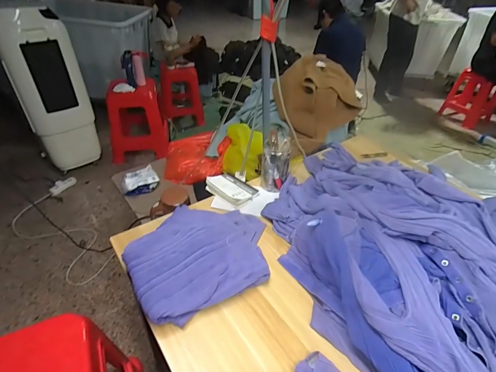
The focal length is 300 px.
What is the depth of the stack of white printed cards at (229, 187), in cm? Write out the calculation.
Opposite edges: (207, 176), (251, 200)
True span ≈ 15.0 cm
Span in pixels = √((251 - 207)² + (200 - 176)²) = 50 px
Distance = focal length · true span / span in pixels = 300 · 15.0 / 50 = 90.0 cm
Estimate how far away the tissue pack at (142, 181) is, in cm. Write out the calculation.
Opposite edges: (121, 188), (158, 175)
True span ≈ 15.1 cm
Span in pixels = √((158 - 121)² + (188 - 175)²) = 39 px
Distance = focal length · true span / span in pixels = 300 · 15.1 / 39 = 116.2 cm
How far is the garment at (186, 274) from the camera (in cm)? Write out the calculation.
Opposite edges: (134, 292), (263, 223)
True span ≈ 35.0 cm
Span in pixels = √((263 - 134)² + (292 - 223)²) = 146 px
Distance = focal length · true span / span in pixels = 300 · 35.0 / 146 = 71.9 cm
